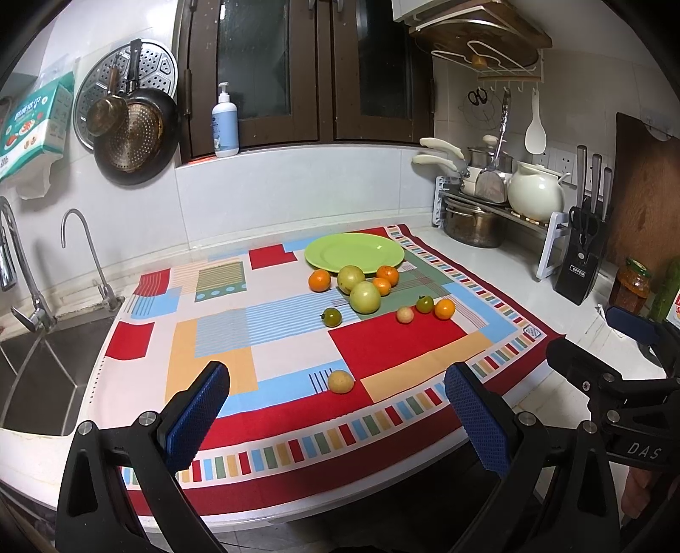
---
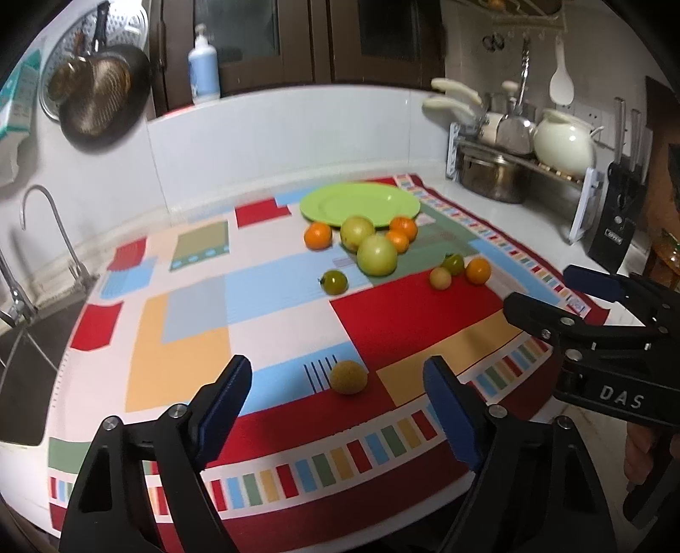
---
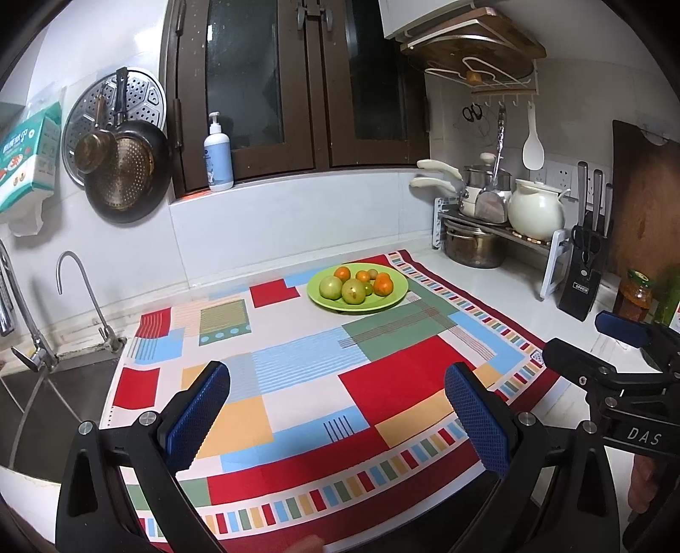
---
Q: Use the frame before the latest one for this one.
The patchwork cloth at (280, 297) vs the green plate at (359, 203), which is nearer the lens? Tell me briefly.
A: Should be the patchwork cloth.
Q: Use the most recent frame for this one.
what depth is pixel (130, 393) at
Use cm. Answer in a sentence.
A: The depth is 30.5cm.
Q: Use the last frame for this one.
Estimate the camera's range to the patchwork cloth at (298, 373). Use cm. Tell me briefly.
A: Roughly 37.0cm.
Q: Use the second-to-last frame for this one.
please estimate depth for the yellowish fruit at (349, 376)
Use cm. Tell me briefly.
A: Estimated at 18.9cm.
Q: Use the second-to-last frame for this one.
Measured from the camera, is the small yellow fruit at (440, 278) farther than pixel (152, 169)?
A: no
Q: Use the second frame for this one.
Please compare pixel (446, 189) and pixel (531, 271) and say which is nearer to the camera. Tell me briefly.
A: Looks like pixel (531, 271).
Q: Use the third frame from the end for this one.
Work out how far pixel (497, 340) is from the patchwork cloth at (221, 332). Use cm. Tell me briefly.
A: Around 42.4cm.
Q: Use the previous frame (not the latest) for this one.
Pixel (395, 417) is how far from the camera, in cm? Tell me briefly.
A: Estimated at 17.8cm.
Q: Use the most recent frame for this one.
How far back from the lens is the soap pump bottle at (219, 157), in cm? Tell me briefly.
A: Somewhere near 47.9cm.
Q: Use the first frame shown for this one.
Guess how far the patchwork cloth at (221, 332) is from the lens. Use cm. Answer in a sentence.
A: Its depth is about 37.3cm.
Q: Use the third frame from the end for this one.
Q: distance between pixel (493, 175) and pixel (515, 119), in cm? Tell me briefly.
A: About 22.3cm apart.
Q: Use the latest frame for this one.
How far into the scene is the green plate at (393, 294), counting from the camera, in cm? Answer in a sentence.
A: I'd say 53.2cm.
